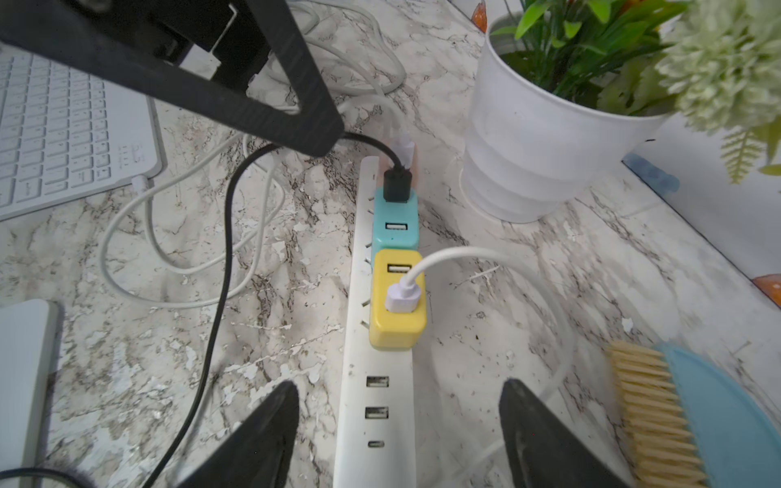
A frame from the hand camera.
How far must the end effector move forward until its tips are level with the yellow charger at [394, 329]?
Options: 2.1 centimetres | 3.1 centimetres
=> 3.1 centimetres
